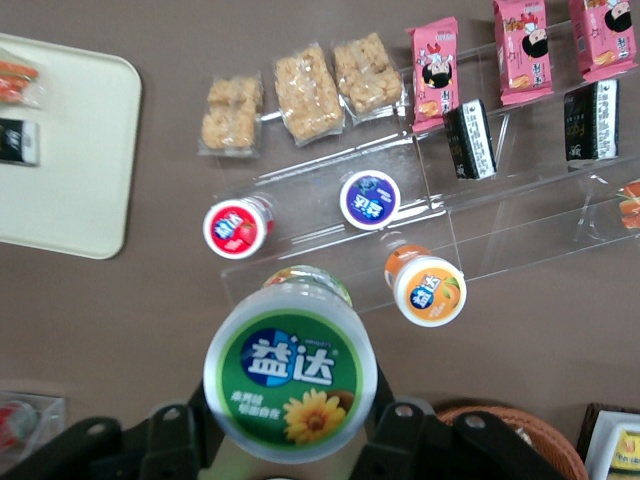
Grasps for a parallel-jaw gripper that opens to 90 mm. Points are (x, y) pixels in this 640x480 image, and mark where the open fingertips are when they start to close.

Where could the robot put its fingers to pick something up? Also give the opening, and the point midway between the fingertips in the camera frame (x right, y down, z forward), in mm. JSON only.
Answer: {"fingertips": [[325, 212], [409, 193]], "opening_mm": 84, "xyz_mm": [42, -37, 382]}

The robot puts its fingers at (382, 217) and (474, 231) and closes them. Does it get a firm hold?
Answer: No

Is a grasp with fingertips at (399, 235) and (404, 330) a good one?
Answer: Yes

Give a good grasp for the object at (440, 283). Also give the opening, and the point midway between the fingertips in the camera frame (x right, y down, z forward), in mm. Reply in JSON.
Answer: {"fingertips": [[389, 313], [456, 251]], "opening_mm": 77, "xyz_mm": [83, 36, 327]}

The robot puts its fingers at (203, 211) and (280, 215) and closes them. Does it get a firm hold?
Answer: Yes

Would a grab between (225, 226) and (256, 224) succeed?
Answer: No

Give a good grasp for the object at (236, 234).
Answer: [[223, 191], [258, 260]]

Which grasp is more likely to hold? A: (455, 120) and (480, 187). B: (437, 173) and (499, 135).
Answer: B

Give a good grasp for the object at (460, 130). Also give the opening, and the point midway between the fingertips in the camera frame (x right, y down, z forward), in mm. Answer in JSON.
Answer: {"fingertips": [[463, 99], [469, 186]], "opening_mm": 89, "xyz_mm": [147, -101, 399]}

